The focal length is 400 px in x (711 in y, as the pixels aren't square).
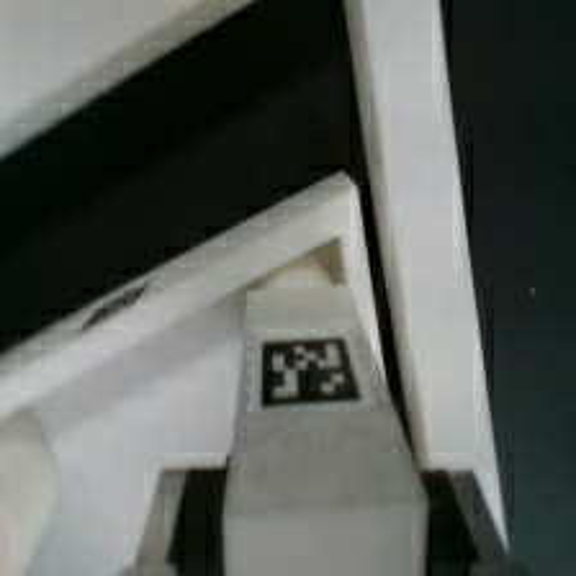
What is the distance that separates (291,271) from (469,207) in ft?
0.219

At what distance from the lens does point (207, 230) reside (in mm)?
146

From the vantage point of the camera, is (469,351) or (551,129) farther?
(551,129)

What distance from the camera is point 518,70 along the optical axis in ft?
0.456

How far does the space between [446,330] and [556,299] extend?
0.060 metres

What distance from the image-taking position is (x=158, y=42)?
12.0 cm

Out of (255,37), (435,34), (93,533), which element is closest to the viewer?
(435,34)

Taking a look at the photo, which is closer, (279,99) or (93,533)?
(279,99)

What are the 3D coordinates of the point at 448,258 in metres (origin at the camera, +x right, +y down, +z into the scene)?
(0.045, -0.004, 0.117)

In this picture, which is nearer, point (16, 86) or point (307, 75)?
point (16, 86)

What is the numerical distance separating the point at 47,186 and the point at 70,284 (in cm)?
2.1

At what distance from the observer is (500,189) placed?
0.474 ft

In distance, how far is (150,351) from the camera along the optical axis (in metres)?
0.151

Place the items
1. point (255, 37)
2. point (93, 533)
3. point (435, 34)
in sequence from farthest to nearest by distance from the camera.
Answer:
point (93, 533)
point (255, 37)
point (435, 34)

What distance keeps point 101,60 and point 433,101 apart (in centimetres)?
9.1

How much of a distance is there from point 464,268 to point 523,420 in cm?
6.3

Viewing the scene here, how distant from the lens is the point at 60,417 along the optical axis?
154mm

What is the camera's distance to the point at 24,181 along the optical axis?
143 millimetres

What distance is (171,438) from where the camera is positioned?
155mm

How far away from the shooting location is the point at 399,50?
0.110m

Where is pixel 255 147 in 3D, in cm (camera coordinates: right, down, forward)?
(-1.3, -2.7, 14.2)

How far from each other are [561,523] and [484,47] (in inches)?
4.34

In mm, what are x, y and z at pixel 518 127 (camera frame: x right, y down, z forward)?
(78, -31, 142)
